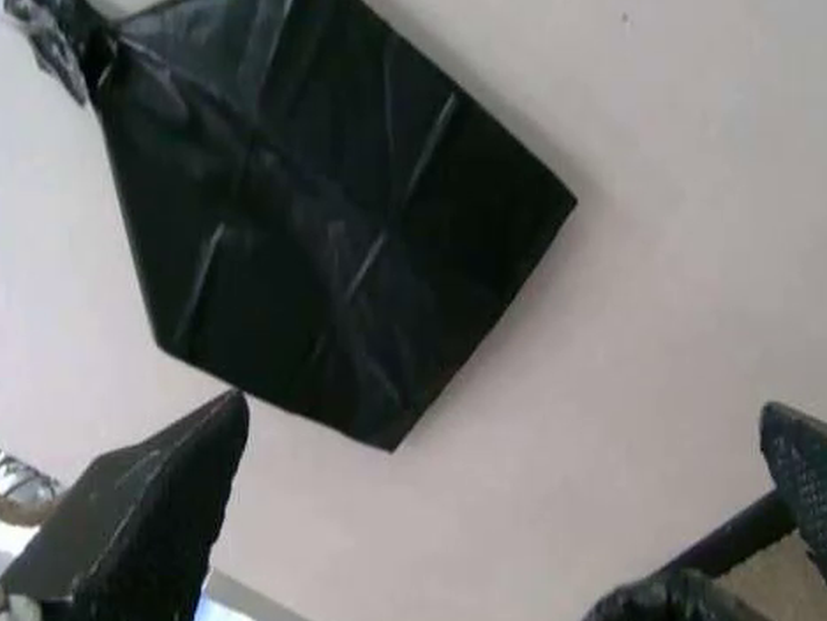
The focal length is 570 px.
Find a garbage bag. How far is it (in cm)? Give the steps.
Position in the image: (339, 223)
Endpoints: (142, 288), (380, 18)
Apparent size = √((380 - 142)² + (288 - 18)²) = 360 px
Physical size ≈ 27.8 cm
Depth = focal length · physical size / apparent size = 570 · 27.8 / 360 = 44.0 cm
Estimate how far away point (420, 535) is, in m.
0.754
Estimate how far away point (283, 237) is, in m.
0.482
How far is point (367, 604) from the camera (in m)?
0.874
